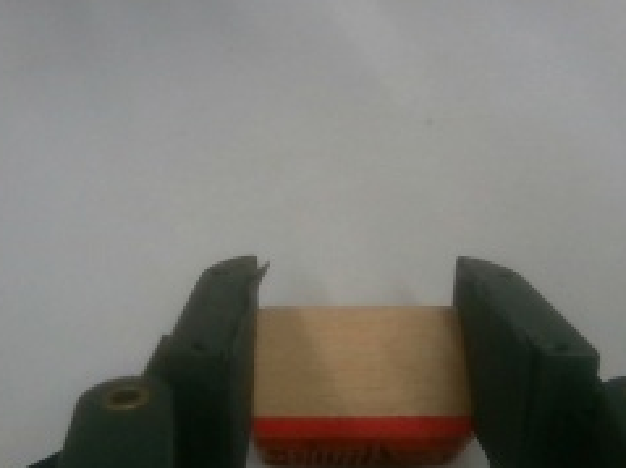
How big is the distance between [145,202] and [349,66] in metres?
0.068

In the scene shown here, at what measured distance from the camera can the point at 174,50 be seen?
0.164 meters

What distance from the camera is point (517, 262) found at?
0.412 ft

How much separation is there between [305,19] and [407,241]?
0.264 ft

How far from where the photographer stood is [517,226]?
131 millimetres

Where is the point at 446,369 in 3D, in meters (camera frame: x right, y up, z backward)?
(0.020, -0.021, -0.086)

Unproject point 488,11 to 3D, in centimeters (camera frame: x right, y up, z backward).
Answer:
(5.2, 6.5, -17.2)

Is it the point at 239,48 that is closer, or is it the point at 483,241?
the point at 483,241

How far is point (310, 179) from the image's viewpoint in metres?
0.138

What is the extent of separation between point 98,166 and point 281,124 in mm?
47

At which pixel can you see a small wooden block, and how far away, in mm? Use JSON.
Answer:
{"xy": [362, 364], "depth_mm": 86}

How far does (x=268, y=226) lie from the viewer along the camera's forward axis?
0.131m

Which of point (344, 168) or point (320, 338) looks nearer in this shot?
point (320, 338)

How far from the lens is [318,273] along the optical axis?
4.91 inches

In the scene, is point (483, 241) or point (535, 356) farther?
point (483, 241)

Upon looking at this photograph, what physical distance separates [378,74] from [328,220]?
50mm

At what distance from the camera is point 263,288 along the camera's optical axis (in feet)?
0.403

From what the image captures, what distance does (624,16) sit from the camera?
170 mm
